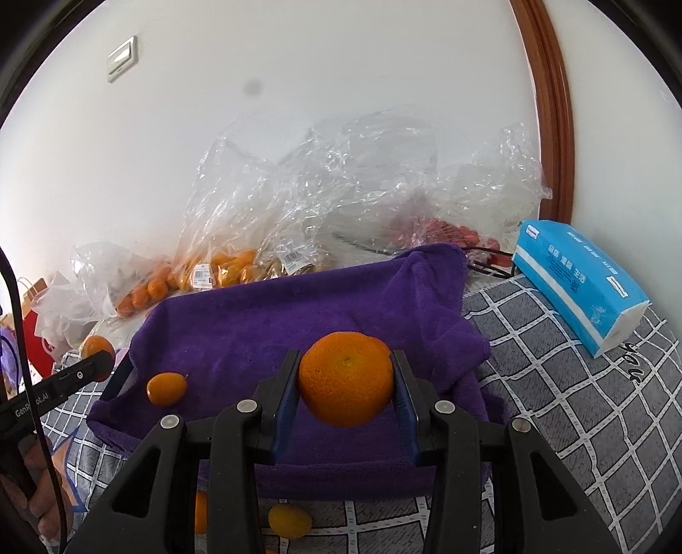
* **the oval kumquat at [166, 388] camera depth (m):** 0.179
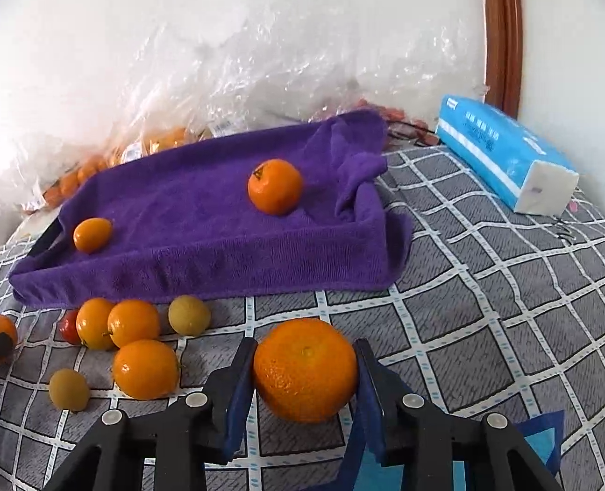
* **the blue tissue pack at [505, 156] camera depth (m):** 0.192
